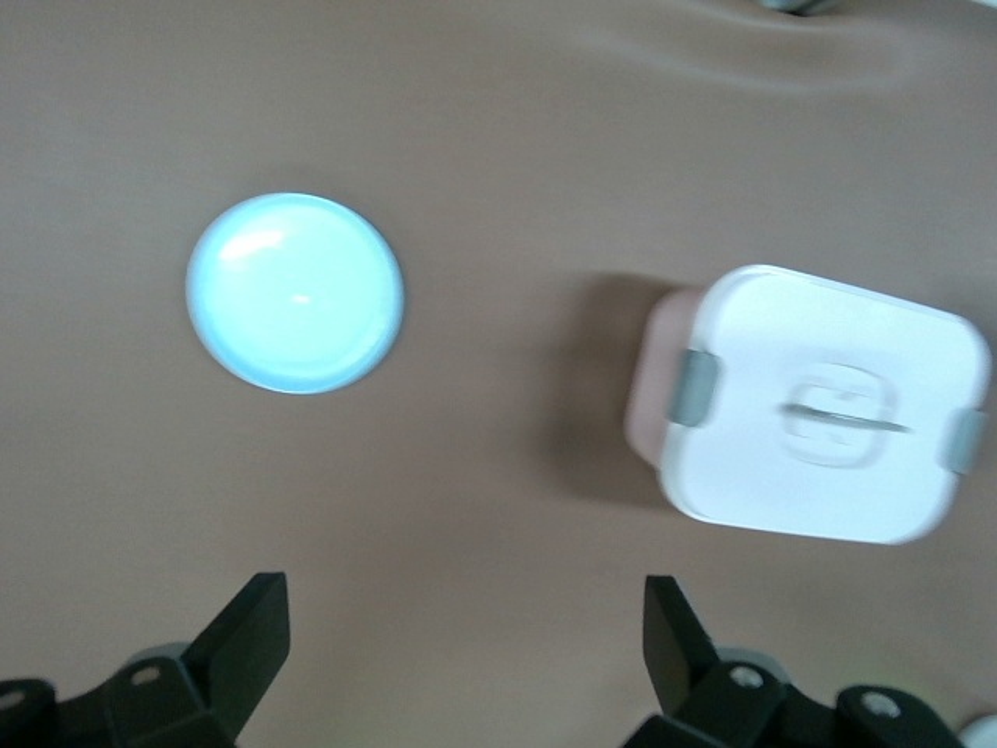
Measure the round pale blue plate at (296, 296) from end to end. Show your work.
Real span ≈ 19.3 cm
Edges: (187, 293), (402, 293)
Span in the image = 402 - 187 = 215 px
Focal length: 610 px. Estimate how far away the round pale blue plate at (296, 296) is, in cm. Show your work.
Distance from the camera = focal length * real span / span in the image = 610 * 19.3 / 215 = 54.8 cm
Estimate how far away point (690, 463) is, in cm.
53.3
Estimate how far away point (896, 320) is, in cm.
56.1
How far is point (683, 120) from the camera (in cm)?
64.1
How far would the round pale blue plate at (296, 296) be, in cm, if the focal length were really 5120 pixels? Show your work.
Distance from the camera = focal length * real span / span in the image = 5120 * 19.3 / 215 = 459.6 cm
